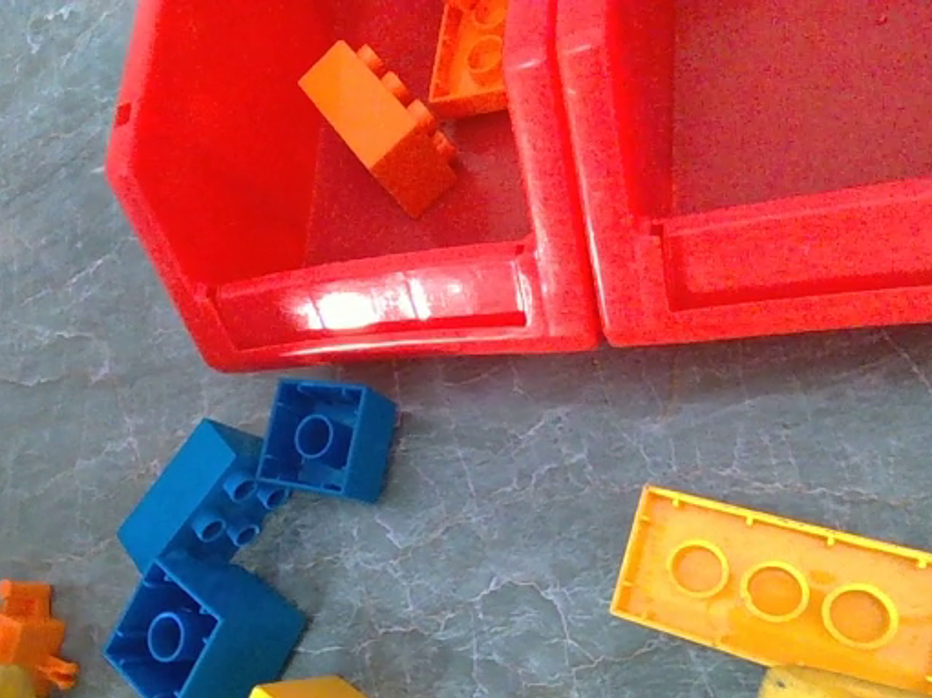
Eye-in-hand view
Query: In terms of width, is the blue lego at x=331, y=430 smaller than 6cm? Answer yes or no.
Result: yes
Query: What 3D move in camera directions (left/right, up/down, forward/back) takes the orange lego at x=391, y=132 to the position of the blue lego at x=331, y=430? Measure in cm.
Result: left 1.7cm; down 8.6cm; back 0.0cm
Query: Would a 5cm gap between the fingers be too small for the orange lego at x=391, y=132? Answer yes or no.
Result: no
